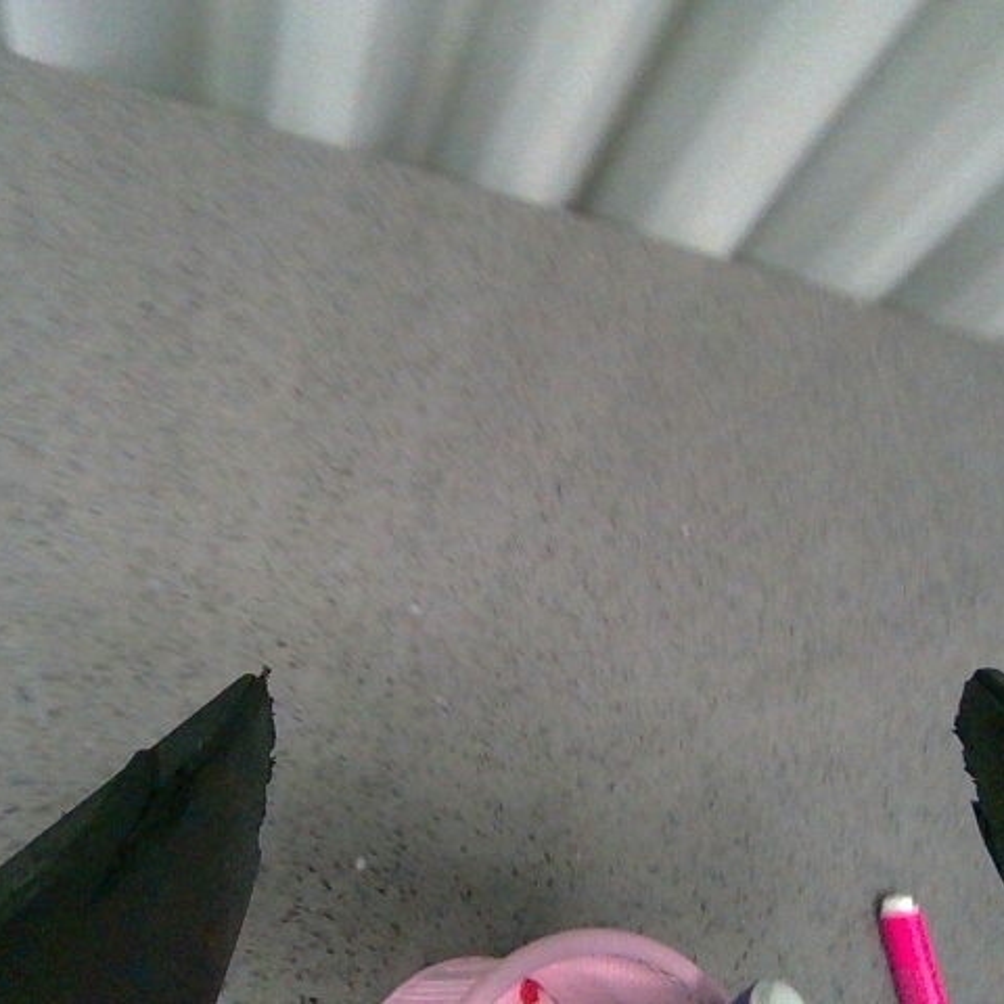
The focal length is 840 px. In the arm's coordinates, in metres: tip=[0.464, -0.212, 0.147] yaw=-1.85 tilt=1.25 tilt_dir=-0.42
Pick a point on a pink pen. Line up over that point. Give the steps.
Pink pen: pixel (906, 931)
Going straight down, the gripper lands at: (265, 986)
Error right in the image ≈ 0.237 m
Error up in the image ≈ 0.035 m
Image right, in the arm's axes = (cos(yaw), sin(yaw)) = (cos(-1.85), sin(-1.85)) = (-0.276, -0.961)
Image up, in the arm's axes = (-sin(yaw), cos(yaw)) = (0.961, -0.276)
Move = error right · image right + error up · image up = 0.237 · (-0.276, -0.961) + 0.035 · (0.961, -0.276) = (-0.032, -0.237) m
Target = tip + move = (0.464, -0.212) + (-0.032, -0.237) = (0.432, -0.449) m
Distance to move = √((-0.032)² + (-0.237)²) = 0.239 m
Lined up before moving (within 0.02 m)? 0.239 ≥ 0.02, so no
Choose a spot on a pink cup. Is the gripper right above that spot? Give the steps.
Pink cup: pixel (576, 967)
Going straight down, the gripper lands at: (265, 986)
Error right in the image ≈ 0.060 m
Error up in the image ≈ -0.004 m
Image right, in the arm's axes = (cos(yaw), sin(yaw)) = (cos(-1.85), sin(-1.85)) = (-0.276, -0.961)
Image up, in the arm's axes = (-sin(yaw), cos(yaw)) = (0.961, -0.276)
Move = error right · image right + error up · image up = 0.060 · (-0.276, -0.961) + (-0.004) · (0.961, -0.276) = (-0.020, -0.057) m
Target = tip + move = (0.464, -0.212) + (-0.020, -0.057) = (0.444, -0.269) m
Distance to move = √((-0.020)² + (-0.057)²) = 0.060 m
Lined up (within 0.02 m)? 0.060 ≥ 0.02, so no
